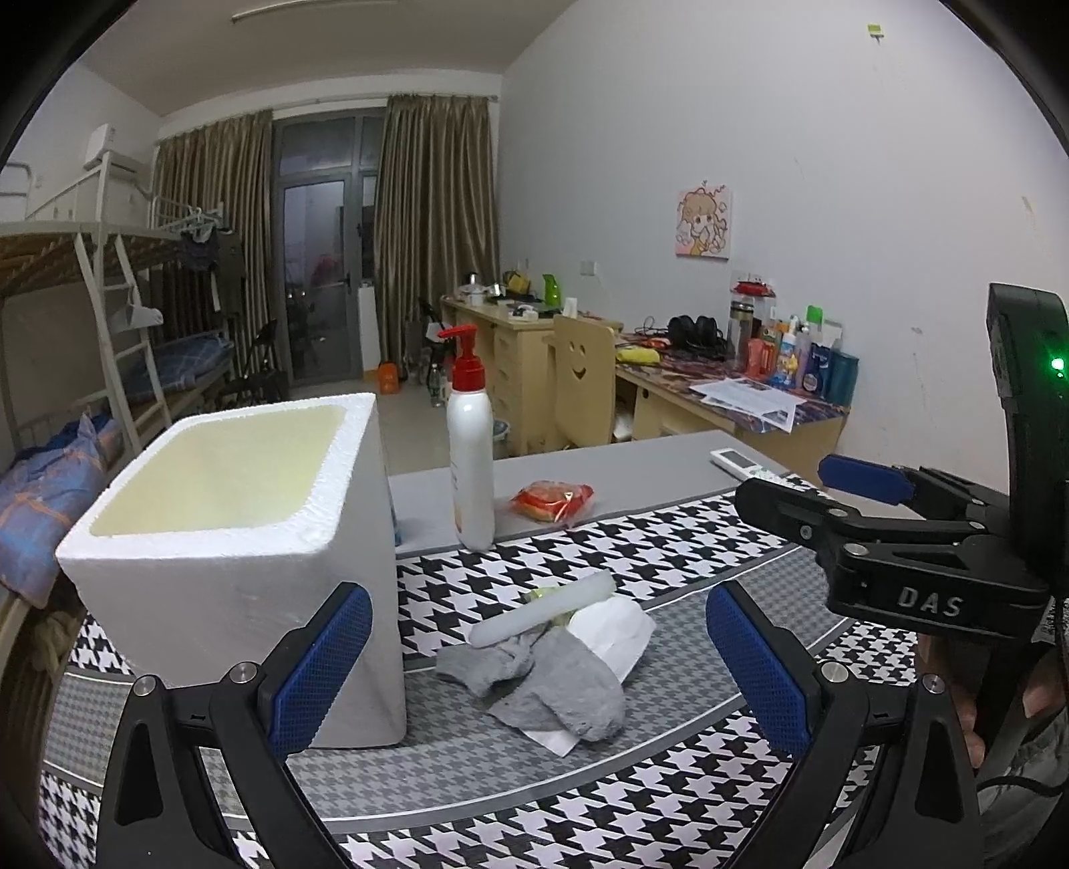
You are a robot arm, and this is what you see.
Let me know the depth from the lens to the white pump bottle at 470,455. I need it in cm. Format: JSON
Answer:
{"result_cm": 32.6}
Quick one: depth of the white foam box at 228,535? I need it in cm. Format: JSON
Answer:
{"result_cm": 12.1}
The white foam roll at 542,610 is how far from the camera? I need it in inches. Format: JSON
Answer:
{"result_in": 10.4}
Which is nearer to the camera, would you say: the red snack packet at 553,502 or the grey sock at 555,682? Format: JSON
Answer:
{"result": "grey sock"}
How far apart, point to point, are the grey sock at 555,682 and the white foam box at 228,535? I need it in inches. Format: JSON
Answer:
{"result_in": 7.2}
